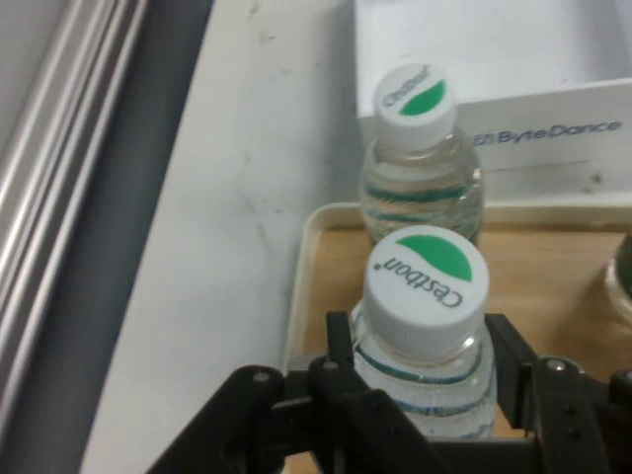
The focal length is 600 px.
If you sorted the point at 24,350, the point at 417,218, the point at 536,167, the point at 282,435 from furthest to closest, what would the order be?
the point at 24,350, the point at 536,167, the point at 417,218, the point at 282,435

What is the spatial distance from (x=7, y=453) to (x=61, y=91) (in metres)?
0.332

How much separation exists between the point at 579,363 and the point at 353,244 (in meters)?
0.160

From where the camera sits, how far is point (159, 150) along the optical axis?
2.108 ft

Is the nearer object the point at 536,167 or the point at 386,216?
the point at 386,216

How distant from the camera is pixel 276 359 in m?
0.397

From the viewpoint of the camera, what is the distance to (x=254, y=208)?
45.5cm

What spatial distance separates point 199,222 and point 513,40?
0.937 ft

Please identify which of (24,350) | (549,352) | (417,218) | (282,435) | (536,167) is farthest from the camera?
(24,350)

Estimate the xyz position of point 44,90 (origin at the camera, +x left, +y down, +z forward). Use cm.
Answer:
(26.3, -14.2, 58.4)

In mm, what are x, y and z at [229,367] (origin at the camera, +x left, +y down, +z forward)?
(58, 88, 402)

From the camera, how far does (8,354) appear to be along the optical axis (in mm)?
496

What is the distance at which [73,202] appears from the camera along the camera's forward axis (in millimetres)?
569

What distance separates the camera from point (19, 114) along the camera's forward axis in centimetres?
58.0

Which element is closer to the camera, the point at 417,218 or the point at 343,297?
the point at 417,218

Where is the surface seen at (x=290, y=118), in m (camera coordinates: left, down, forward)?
(0.021, -0.096, 0.488)

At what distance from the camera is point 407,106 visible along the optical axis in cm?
23.4

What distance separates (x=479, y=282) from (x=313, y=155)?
1.071ft

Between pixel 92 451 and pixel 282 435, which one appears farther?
pixel 92 451

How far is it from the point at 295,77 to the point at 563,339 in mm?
295

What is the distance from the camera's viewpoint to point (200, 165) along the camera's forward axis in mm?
483

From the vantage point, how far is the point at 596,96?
359 millimetres

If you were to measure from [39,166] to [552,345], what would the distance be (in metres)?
0.456
